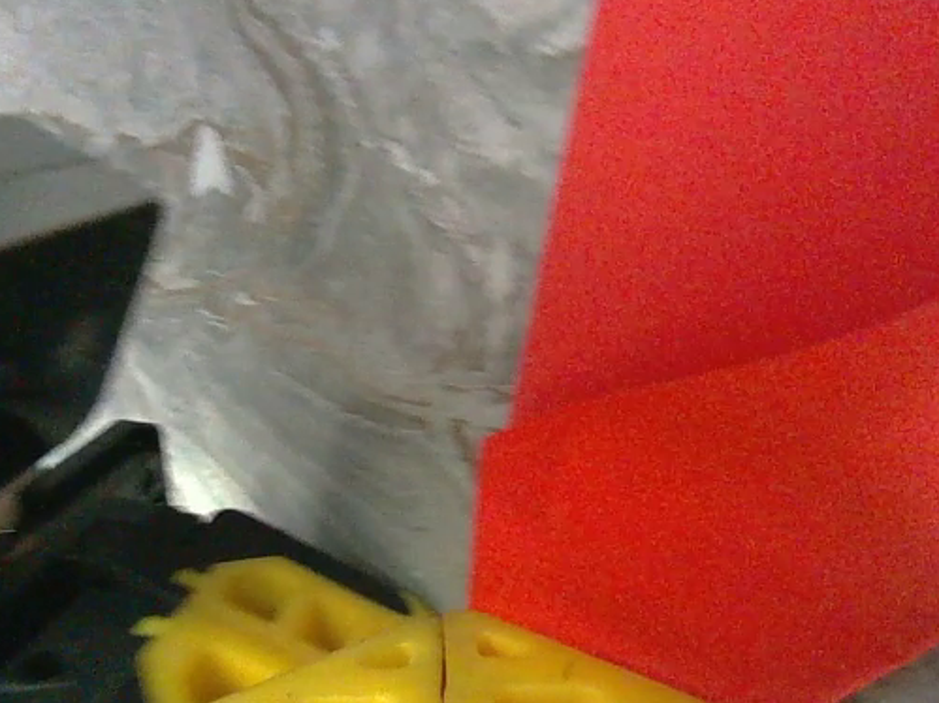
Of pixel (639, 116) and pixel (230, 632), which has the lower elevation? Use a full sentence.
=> The one that's lower is pixel (639, 116).
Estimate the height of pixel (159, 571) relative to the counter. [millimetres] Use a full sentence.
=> Pixel (159, 571) is 45 mm above the counter.
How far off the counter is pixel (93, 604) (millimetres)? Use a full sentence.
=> Relative to the counter, the height of pixel (93, 604) is 55 mm.
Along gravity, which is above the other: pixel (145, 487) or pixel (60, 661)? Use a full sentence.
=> The one that's higher is pixel (60, 661).
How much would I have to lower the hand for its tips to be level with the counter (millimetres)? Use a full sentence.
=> To bring its tips level with the counter, the hand must descend 26 mm.
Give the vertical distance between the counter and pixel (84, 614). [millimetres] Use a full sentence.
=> Relative to the counter, the height of pixel (84, 614) is 56 mm.
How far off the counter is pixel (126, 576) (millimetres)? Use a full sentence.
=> Measured up from the counter, pixel (126, 576) is at 50 mm.
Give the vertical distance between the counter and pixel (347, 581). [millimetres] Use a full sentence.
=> Pixel (347, 581) is 16 mm above the counter.
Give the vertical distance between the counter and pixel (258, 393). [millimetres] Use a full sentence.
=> Measured up from the counter, pixel (258, 393) is at 0 mm.
